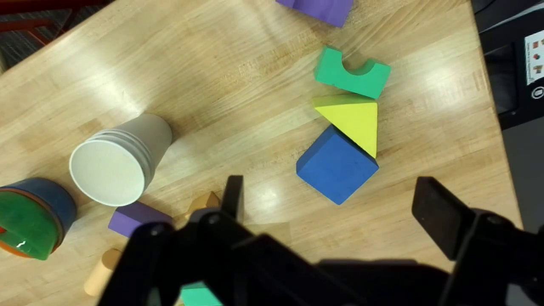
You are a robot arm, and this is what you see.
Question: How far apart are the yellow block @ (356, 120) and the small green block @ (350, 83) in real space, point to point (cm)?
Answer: 4.5

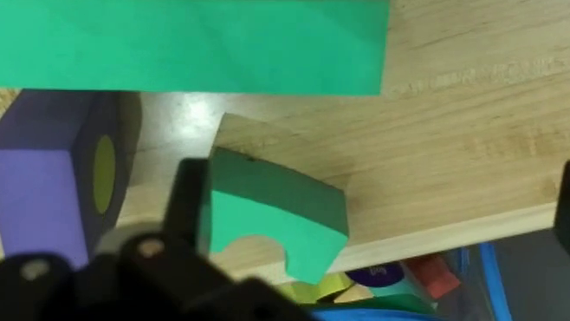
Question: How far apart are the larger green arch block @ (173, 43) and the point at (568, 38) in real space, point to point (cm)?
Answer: 19.4

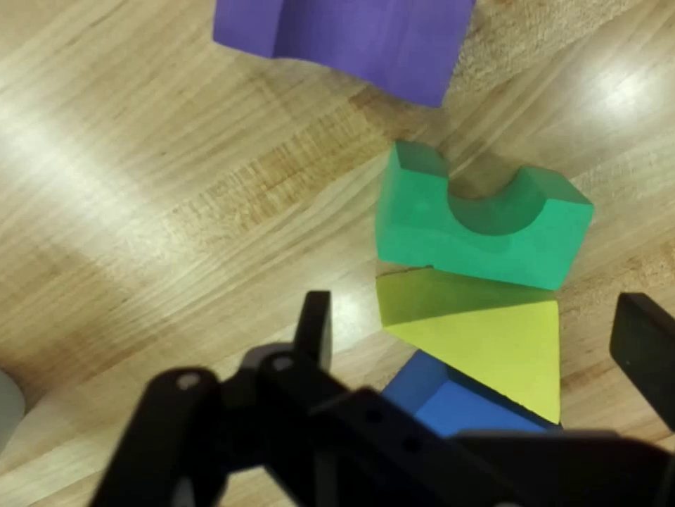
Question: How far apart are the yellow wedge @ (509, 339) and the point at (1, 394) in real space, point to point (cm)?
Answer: 24.6

